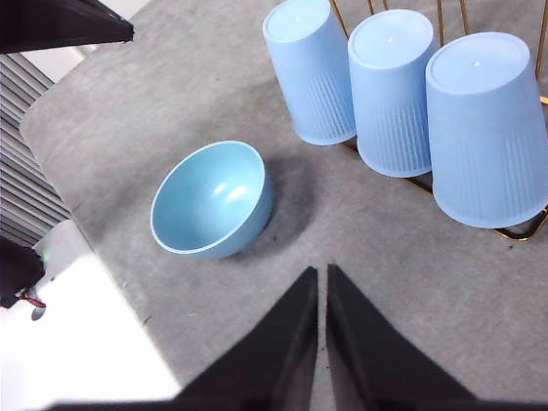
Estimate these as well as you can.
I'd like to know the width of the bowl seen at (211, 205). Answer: The bowl seen at (211, 205): about 12.0cm.
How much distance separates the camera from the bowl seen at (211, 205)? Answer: That's 45.6cm.
